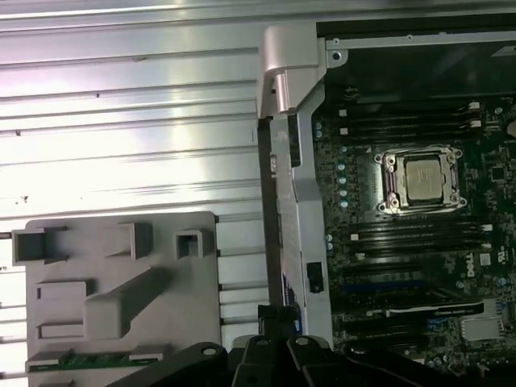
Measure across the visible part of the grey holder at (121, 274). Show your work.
True size ≈ 21.8 cm
Edge pixels: (26, 305), (218, 295)
Size in the image = √((218 − 26)² + (305 − 295)²) = 192 px
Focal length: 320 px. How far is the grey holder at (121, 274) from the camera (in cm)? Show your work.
Distance from the camera = focal length × true size ÷ size in the image = 320 × 21.8 ÷ 192 = 36.3 cm
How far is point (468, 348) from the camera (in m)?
0.357
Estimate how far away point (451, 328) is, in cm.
35.7
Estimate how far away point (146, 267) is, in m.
0.362
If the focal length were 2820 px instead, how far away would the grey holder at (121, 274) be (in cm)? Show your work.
Distance from the camera = focal length × true size ÷ size in the image = 2820 × 21.8 ÷ 192 = 320.2 cm
